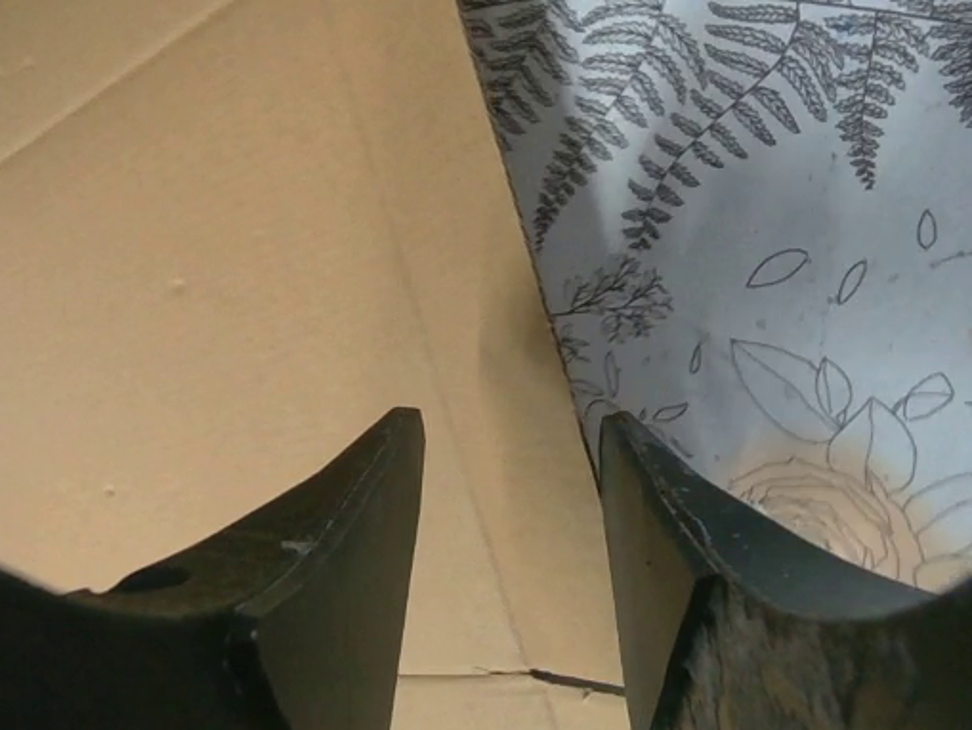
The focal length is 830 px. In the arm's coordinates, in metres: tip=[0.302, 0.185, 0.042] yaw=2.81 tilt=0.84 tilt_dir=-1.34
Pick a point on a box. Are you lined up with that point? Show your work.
Box: pixel (52, 79)
Going straight down, the gripper lands at: (583, 389)
Offset right in the image ~ -0.162 m
Offset up in the image ~ 0.072 m
Image right, in the arm's axes = (cos(yaw), sin(yaw)) = (cos(2.81), sin(2.81)) = (-0.946, 0.326)
Image up, in the arm's axes = (-sin(yaw), cos(yaw)) = (-0.326, -0.946)
Move = offset right * image right + offset up * image up = -0.162 * (-0.946, 0.326) + 0.072 * (-0.326, -0.946) = (0.130, -0.121) m
Target = tip + move = (0.302, 0.185) + (0.130, -0.121) = (0.432, 0.064) m
Length of the move = sqrt(0.130**2 + (-0.121)**2) = 0.178 m
Lined up (within 0.02 m)? 0.178 >= 0.02, so no
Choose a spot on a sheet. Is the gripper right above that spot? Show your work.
Sheet: pixel (902, 98)
Going straight down, the gripper lands at: (583, 389)
Offset right in the image ~ 0.057 m
Offset up in the image ~ 0.058 m
Image right, in the arm's axes = (cos(yaw), sin(yaw)) = (cos(2.81), sin(2.81)) = (-0.946, 0.326)
Image up, in the arm's axes = (-sin(yaw), cos(yaw)) = (-0.326, -0.946)
Move = offset right * image right + offset up * image up = 0.057 * (-0.946, 0.326) + 0.058 * (-0.326, -0.946) = (-0.073, -0.036) m
Target = tip + move = (0.302, 0.185) + (-0.073, -0.036) = (0.229, 0.149) m
Length of the move = sqrt((-0.073)**2 + (-0.036)**2) = 0.081 m
Lined up (within 0.02 m)? 0.081 >= 0.02, so no
